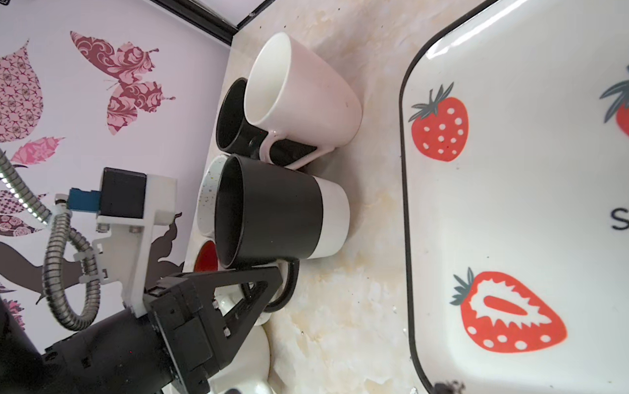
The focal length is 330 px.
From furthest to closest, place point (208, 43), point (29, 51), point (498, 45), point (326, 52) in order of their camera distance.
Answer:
1. point (208, 43)
2. point (29, 51)
3. point (326, 52)
4. point (498, 45)

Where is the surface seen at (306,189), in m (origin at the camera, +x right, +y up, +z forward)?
(-0.006, 0.005, 0.283)

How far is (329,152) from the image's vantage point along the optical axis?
0.36m

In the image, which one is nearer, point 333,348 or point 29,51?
point 333,348

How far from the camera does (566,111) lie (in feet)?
0.64

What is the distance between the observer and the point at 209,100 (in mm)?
792

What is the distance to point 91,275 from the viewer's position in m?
0.22

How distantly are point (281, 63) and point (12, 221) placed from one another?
57.2 centimetres

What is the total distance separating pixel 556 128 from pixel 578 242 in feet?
0.22

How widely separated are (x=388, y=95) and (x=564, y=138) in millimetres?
166

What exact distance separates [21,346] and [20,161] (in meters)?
0.59

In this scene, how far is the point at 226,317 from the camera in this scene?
0.27 meters

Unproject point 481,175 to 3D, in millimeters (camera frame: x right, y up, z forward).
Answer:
(119, 14, 228)

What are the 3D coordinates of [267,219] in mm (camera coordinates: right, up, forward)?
(-36, -17, 257)

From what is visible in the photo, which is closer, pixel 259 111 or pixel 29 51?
pixel 259 111

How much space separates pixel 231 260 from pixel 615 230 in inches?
10.14

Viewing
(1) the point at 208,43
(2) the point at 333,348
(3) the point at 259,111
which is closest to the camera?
(2) the point at 333,348

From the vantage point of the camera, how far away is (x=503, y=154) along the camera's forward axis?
219 millimetres

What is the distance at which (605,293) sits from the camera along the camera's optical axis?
16.0 cm

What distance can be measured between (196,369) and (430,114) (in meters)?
0.25

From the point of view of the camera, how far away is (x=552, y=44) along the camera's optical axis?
8.29 inches

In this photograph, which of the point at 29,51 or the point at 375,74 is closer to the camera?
the point at 375,74

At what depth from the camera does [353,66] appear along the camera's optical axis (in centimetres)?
38.3
